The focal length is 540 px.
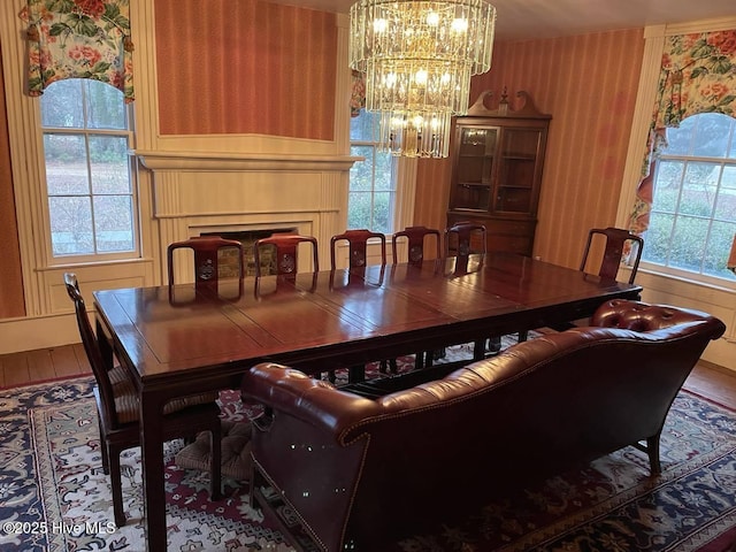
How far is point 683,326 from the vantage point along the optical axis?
7.61 ft

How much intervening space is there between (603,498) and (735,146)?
3.10 m

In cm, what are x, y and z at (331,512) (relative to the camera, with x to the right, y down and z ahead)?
(-11, 74, 171)

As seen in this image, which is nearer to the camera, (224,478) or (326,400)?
(326,400)

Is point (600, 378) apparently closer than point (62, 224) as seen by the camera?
Yes

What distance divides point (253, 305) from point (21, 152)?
7.32 feet

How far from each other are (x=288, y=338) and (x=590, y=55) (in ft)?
13.3

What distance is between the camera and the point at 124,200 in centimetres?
411

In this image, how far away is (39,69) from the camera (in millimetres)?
3496

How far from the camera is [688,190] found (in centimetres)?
446

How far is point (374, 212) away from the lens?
546 centimetres

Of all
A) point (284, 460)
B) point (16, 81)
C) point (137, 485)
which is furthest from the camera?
point (16, 81)

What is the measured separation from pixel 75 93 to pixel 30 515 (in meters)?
2.81

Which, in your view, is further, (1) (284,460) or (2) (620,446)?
(2) (620,446)

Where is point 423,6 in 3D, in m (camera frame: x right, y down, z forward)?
(0.28, -1.34, 2.70)

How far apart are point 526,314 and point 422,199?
297 cm

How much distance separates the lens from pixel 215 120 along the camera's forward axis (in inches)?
166

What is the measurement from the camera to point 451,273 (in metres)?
3.51

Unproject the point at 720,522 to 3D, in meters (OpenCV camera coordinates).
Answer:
(1.55, 1.08, 2.39)

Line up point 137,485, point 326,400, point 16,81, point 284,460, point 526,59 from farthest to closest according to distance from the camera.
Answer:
point 526,59
point 16,81
point 137,485
point 284,460
point 326,400

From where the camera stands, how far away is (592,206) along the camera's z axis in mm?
4926

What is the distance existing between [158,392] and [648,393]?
2025 millimetres

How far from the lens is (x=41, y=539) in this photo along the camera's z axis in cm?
212
